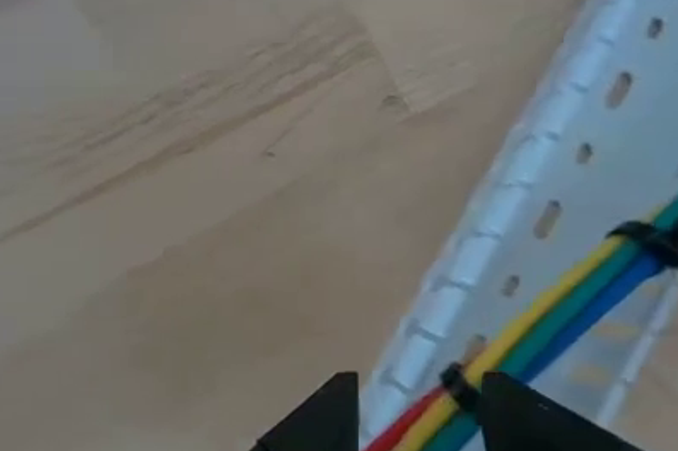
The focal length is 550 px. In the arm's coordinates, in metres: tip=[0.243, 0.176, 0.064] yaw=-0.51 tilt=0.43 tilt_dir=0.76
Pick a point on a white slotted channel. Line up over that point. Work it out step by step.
White slotted channel: at (543, 210)
Spot straight below the gripper: (382, 373)
Offset right in the picture ≈ 0.051 m
Offset up in the picture ≈ 0.052 m
Picture right, in the arm's axes = (cos(yaw), sin(yaw)) = (cos(-0.51), sin(-0.51)) = (0.873, -0.488)
Picture up, in the arm's axes = (-sin(yaw), cos(yaw)) = (0.488, 0.873)
Move = offset right × picture right + offset up × picture up = 0.051 × (0.873, -0.488) + 0.052 × (0.488, 0.873) = (0.070, 0.021) m
Goal = tip + move = (0.243, 0.176) + (0.070, 0.021) = (0.313, 0.197) m
Distance to move = √(0.070² + 0.021²) = 0.073 m
Lined up before the move (within 0.02 m)? 0.073 ≥ 0.02, so no
